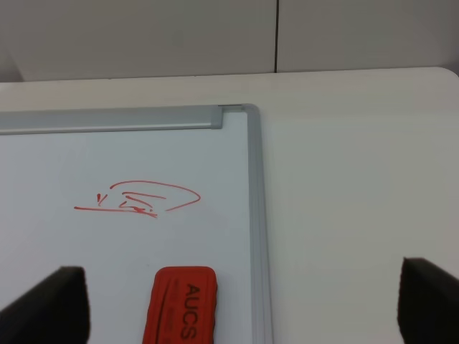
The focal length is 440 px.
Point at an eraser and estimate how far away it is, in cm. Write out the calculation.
Location: (180, 309)
Opposite edges: (149, 305), (216, 305)
Apparent size = 216 - 149 = 67 px
Physical size: about 5.9 cm
Depth = focal length * physical size / apparent size = 440 * 5.9 / 67 = 38.7 cm
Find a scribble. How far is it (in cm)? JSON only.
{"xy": [137, 201], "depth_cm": 48.2}
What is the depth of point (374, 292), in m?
0.40
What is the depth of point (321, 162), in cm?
51.3
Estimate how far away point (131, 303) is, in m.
0.40
